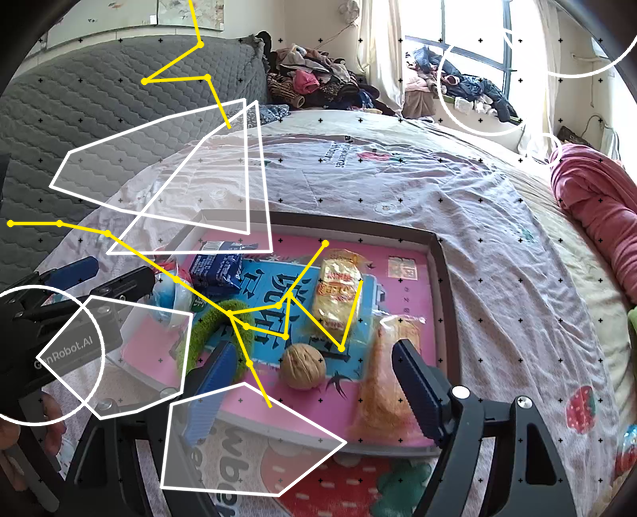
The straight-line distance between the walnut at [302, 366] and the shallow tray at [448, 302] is 0.137 m.
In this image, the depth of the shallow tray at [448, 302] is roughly 0.195 m.
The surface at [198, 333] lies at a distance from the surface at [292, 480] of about 0.138 m.
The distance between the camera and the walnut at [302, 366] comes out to 0.159 m.
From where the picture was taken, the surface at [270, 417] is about 0.156 m away.
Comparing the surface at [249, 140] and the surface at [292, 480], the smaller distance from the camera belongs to the surface at [292, 480].
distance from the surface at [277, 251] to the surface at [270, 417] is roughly 0.181 m
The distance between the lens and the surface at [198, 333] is 0.186 m.
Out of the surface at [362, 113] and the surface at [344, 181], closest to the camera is the surface at [344, 181].
